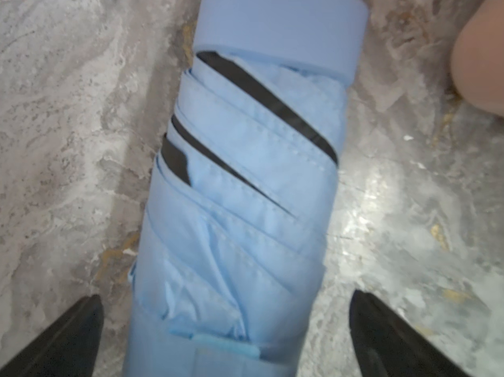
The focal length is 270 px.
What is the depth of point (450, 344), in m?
0.119
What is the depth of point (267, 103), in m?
0.077
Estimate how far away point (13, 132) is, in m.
0.110
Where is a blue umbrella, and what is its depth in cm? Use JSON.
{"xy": [228, 270], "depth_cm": 7.3}
